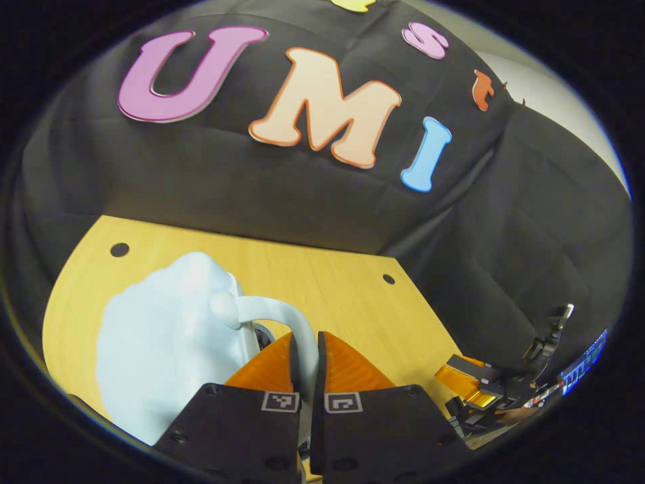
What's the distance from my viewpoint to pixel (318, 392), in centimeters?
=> ~7.1 cm
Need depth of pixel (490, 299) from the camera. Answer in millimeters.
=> ~722 mm
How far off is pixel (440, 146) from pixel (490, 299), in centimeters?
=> ~76.1 cm
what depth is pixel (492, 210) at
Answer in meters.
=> ~0.733 m
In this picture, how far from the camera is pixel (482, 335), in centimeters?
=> ~69.7 cm
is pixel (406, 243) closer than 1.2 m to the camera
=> Yes
